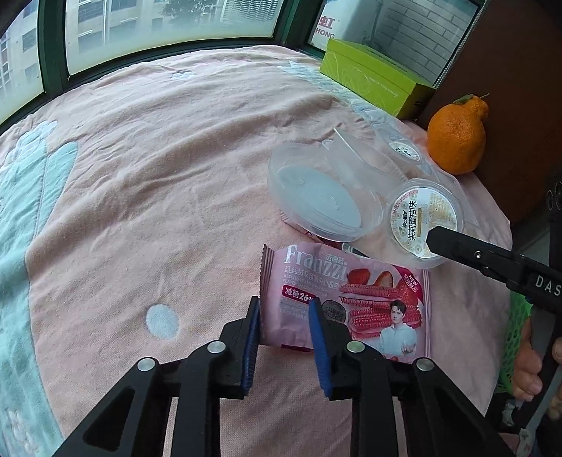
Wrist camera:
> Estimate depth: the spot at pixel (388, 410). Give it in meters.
Approx. 0.043 m
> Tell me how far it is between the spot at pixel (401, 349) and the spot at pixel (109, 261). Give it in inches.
Approx. 7.7 in
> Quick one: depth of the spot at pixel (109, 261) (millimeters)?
Approx. 119 mm
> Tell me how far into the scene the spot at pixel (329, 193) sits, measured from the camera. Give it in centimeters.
Approx. 19.7 cm
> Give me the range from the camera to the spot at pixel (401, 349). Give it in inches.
Approx. 4.7 in
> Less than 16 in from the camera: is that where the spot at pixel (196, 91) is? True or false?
True
